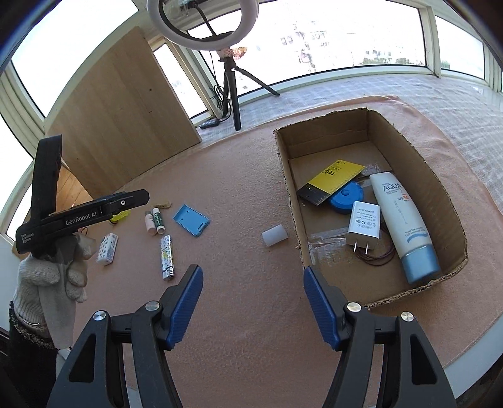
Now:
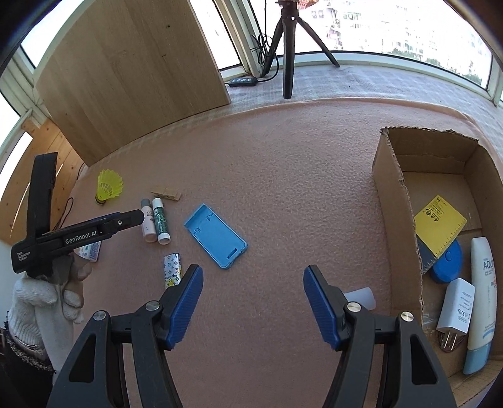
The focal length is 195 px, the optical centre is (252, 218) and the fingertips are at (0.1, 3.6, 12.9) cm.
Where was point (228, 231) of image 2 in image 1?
[199, 215]
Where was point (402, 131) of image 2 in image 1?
[291, 127]
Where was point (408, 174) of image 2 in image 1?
[312, 154]
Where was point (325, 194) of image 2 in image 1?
[254, 182]
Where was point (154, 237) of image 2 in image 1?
[154, 230]
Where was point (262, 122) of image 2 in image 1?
[220, 149]
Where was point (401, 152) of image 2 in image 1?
[298, 141]
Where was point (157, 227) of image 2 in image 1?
[156, 223]
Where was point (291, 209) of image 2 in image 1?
[234, 195]
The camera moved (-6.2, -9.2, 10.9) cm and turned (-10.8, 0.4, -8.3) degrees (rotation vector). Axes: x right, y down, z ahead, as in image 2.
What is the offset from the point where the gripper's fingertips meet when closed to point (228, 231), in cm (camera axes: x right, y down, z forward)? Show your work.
Match in image 1: (199, 215)
Lens distortion: small
Without the rotation = (199, 215) rotated by (10.8, -0.4, 8.3) degrees = (200, 170)
Disparity in y = 170 - 231 = -61 px
Pixels from centre = 170 - 218 = -48 px
Depth = (focal length * move down - pixels from centre * move ahead) / disparity = (195 * (-9.2) - (-48) * 10.9) / (-61) = (-1794 - (-523.2)) / (-61) = -1270.8 / (-61) = 20.8 cm
Right of the camera = (x - centre x) * depth / focal length = (228 - 252) * 20.8 / 195 = -2.6 cm
Down from the camera = (y - centre y) * depth / focal length = (231 - 218) * 20.8 / 195 = 1.4 cm
From the fingertips = (right, down, depth) - fingertips = (-2.6, 1.4, 20.8) - (0.1, 3.6, 12.9) = (-2.7, -2.2, 7.9) cm
Is that point where the fingertips would close? no
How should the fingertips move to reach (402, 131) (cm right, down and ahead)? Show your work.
Match in image 1: (291, 127)
Lens distortion: too large to triangulate
Depth by eye: about 12.8 cm
Right of the camera: about 14.1 cm
Down from the camera: about -8.2 cm
From the fingertips = (right, down, depth) - fingertips = (14.1, -8.2, 12.8) - (0.1, 3.6, 12.9) = (14.0, -11.8, -0.1) cm
Is that point where the fingertips would close? no
